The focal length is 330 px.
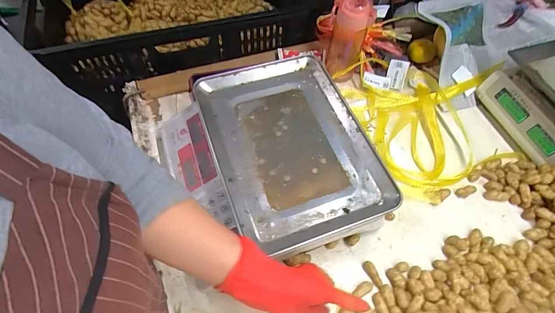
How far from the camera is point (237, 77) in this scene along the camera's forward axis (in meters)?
0.585

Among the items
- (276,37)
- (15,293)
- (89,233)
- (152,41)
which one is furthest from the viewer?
(276,37)

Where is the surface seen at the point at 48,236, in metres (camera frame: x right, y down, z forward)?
(-0.125, 0.044, 0.179)

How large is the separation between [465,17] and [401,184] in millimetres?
378

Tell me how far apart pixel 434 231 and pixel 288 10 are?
0.511m

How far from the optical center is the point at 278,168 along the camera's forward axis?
1.647ft

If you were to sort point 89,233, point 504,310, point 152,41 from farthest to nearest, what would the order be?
point 152,41
point 504,310
point 89,233

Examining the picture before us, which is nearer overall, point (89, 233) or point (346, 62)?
point (89, 233)

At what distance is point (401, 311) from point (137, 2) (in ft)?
3.314

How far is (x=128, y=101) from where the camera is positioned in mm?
664

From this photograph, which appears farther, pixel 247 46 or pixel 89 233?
pixel 247 46

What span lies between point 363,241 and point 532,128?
15.24 inches

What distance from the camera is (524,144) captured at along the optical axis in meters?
0.626

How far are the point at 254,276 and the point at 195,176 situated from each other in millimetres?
237

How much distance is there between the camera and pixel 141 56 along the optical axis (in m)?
0.710

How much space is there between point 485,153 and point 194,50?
652mm

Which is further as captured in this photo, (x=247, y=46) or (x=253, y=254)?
(x=247, y=46)

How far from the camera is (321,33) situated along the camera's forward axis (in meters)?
0.746

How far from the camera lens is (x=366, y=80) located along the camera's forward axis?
27.88 inches

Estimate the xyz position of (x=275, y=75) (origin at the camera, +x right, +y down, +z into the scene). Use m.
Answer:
(-0.004, -0.149, 0.601)

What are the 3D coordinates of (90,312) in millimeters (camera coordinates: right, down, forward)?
(-113, 95, 199)

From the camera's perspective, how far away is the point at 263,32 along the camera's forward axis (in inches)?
28.21

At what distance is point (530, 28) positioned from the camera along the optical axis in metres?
0.758
